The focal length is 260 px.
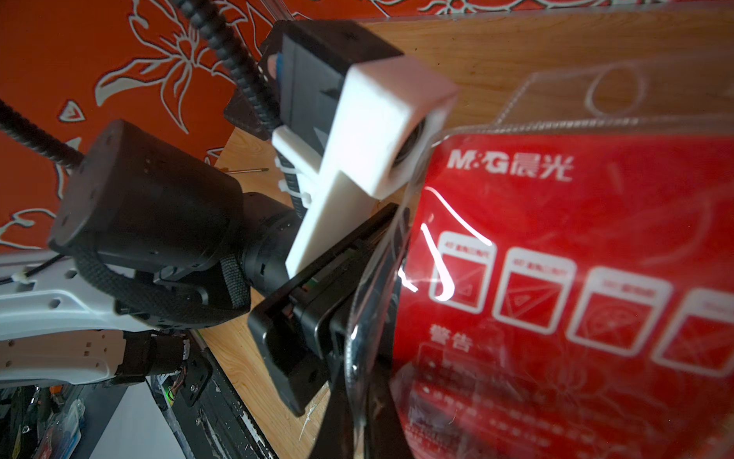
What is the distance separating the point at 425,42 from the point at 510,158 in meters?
0.509

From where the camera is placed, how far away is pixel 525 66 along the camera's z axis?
0.377m

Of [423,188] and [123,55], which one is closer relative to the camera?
[423,188]

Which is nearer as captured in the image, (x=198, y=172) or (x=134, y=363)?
(x=198, y=172)

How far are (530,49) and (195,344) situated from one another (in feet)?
2.449

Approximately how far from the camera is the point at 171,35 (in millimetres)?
574

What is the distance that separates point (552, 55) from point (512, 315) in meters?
0.436

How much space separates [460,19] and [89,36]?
2.304 ft

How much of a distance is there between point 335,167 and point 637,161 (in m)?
0.080

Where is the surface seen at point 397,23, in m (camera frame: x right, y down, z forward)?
(0.060, -0.388, 0.524)

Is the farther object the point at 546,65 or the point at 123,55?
the point at 123,55

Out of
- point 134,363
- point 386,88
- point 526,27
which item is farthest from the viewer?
point 134,363

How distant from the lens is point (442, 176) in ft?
0.256

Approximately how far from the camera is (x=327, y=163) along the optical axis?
0.306 feet

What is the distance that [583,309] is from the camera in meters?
0.070

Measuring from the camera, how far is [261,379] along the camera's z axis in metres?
0.428

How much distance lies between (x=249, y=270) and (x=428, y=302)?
4.59 inches

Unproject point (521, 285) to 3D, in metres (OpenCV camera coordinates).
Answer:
(0.042, 0.014, 0.073)

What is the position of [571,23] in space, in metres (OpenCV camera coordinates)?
(0.283, -0.266, 0.364)

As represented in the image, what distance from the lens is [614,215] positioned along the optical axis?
64 mm

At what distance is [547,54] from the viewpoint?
0.368 m

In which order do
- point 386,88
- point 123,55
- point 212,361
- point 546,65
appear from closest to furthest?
point 386,88
point 546,65
point 212,361
point 123,55

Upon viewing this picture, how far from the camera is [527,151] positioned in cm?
6.7
